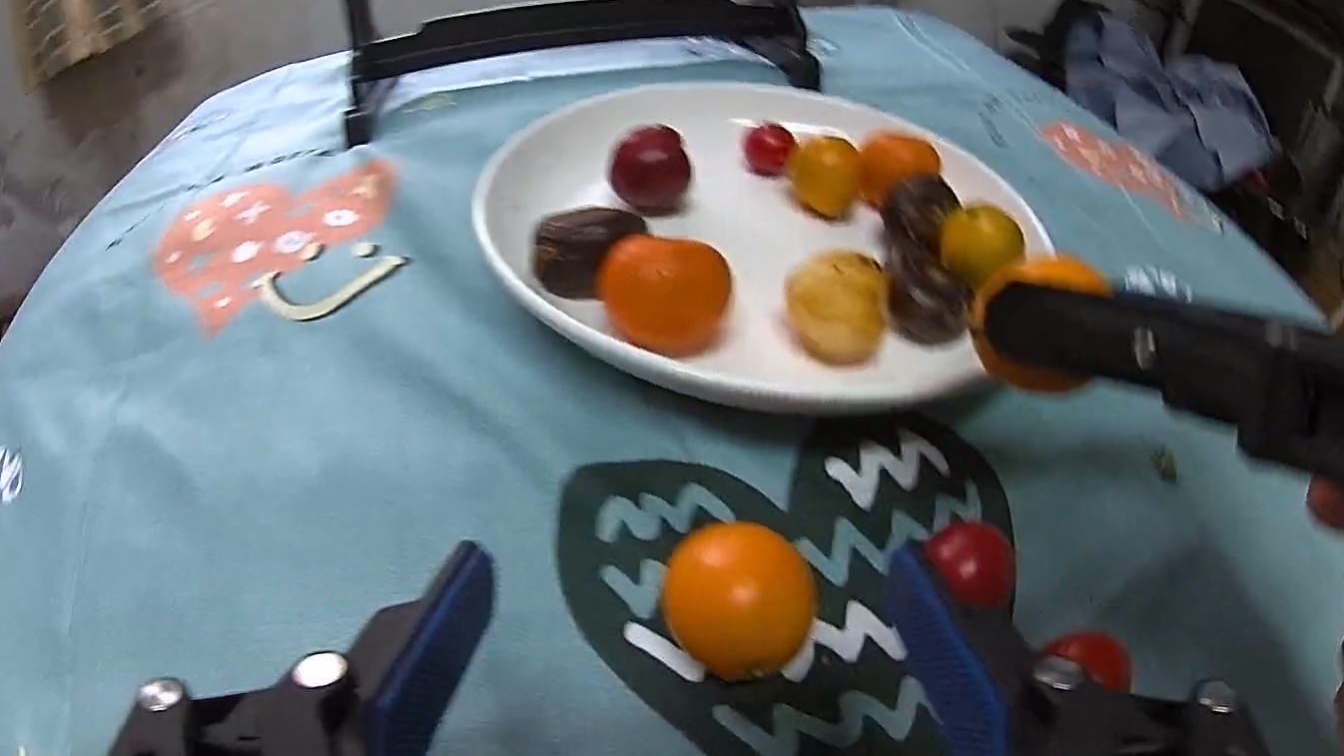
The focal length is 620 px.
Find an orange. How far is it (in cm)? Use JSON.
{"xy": [740, 590], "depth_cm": 13.2}
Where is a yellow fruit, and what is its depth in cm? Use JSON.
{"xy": [979, 239], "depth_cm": 22.3}
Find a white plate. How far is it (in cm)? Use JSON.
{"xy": [551, 167], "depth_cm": 28.3}
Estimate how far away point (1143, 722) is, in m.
0.058
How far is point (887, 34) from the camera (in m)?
0.558
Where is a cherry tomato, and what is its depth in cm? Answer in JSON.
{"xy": [974, 554], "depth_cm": 14.5}
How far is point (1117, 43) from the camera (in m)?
0.821
